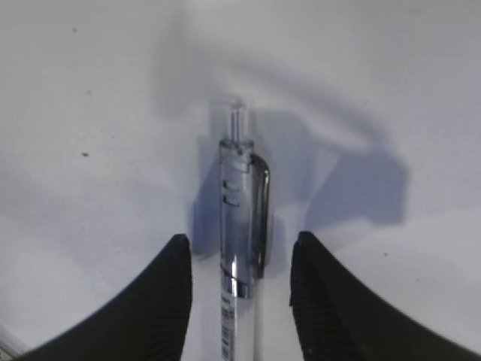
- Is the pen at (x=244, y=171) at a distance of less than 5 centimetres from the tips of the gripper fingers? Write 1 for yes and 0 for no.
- 1
